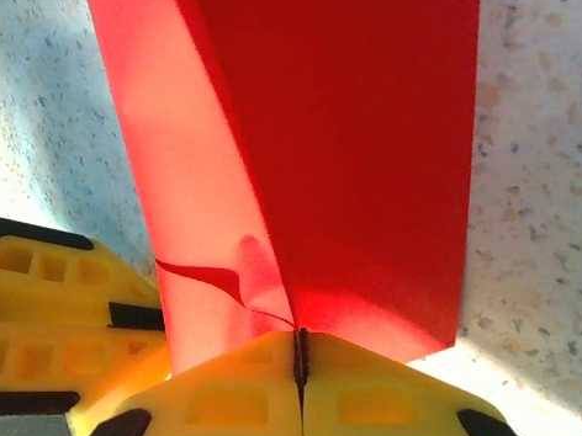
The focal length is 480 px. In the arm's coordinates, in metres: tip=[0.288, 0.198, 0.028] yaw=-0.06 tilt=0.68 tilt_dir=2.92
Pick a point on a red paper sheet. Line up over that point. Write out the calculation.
Red paper sheet: pixel (286, 22)
Spot straight below the gripper: (361, 305)
Offset right in the picture ≈ -0.005 m
Offset up in the picture ≈ 0.061 m
Picture right, in the arm's axes = (cos(yaw), sin(yaw)) = (cos(-0.06), sin(-0.06)) = (0.998, -0.060)
Picture up, in the arm's axes = (-sin(yaw), cos(yaw)) = (0.060, 0.998)
Move = offset right * picture right + offset up * picture up = -0.005 * (0.998, -0.060) + 0.061 * (0.060, 0.998) = (-0.001, 0.061) m
Target = tip + move = (0.288, 0.198) + (-0.001, 0.061) = (0.287, 0.259) m
Distance to move = sqrt((-0.001)^2 + 0.061^2) = 0.061 m
Lined up before moving (within 0.02 m)? 0.061 >= 0.02, so no
